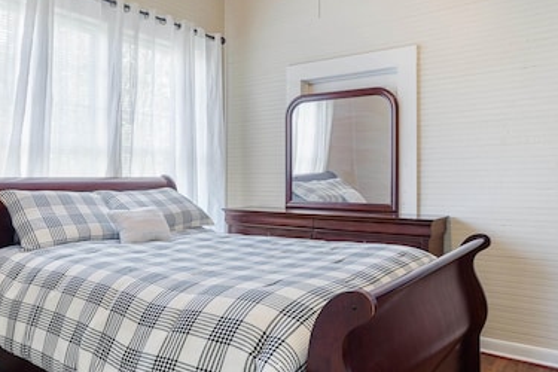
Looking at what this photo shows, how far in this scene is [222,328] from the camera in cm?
143

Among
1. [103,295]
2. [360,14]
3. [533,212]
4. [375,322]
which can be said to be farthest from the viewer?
[360,14]

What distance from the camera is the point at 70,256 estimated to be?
7.18ft

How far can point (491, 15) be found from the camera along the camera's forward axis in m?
3.39

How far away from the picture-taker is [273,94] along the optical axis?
433cm

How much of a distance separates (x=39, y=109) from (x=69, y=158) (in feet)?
1.30

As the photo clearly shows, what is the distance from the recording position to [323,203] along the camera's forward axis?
4005 millimetres

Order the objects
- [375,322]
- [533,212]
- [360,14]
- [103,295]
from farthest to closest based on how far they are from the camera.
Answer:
1. [360,14]
2. [533,212]
3. [103,295]
4. [375,322]

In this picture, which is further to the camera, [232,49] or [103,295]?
[232,49]

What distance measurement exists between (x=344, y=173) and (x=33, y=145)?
232 centimetres

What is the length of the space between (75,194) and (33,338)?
112 cm

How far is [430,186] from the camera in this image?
3612 mm

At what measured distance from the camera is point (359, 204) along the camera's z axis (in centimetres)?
383

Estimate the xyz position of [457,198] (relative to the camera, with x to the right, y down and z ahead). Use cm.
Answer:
(121, 9, 351)

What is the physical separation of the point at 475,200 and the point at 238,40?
248 cm

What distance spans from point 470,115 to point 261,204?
1.83 m

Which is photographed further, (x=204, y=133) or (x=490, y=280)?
(x=204, y=133)

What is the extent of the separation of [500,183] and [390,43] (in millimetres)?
1273

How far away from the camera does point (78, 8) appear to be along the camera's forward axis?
3.10 meters

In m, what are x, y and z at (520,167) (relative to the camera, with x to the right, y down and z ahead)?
(1.51, -0.11, 3.29)

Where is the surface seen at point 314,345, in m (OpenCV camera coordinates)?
(0.09, 0.42, 1.28)

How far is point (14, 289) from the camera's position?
210 cm
